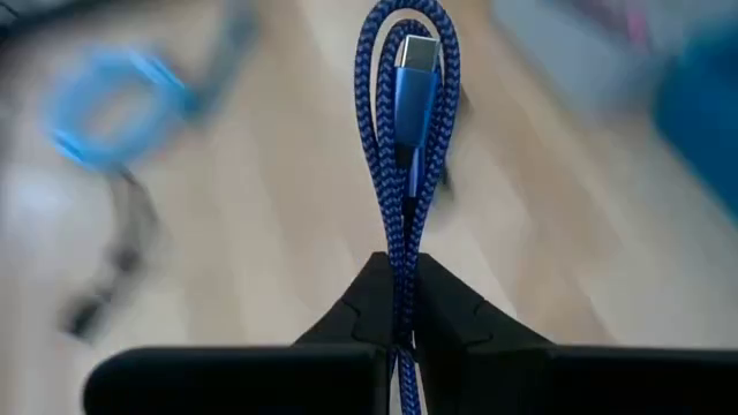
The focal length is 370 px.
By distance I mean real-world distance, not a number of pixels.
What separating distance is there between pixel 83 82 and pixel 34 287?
239mm

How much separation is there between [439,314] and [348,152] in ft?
0.895

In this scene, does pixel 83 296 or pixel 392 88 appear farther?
pixel 83 296

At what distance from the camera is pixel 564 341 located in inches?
9.58

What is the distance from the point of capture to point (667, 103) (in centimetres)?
27.7

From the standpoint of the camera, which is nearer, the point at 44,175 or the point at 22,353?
the point at 22,353

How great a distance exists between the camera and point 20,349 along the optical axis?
11.89 inches

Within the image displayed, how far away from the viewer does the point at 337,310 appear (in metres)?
0.071

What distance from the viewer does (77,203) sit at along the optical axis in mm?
360

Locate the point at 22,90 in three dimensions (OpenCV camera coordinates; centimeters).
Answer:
(-41.9, -14.0, 45.2)

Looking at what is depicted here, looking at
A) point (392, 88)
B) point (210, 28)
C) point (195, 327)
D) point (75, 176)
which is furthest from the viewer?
point (210, 28)

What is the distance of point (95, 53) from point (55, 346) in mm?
355

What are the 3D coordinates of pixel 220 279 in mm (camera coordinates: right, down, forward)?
(-117, 60, 301)

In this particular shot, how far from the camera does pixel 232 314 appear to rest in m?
0.287

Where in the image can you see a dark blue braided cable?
[406,150]

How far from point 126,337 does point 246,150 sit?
184 millimetres

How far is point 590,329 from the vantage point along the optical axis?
0.244 meters

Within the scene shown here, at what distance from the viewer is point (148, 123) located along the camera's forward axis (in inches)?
14.96
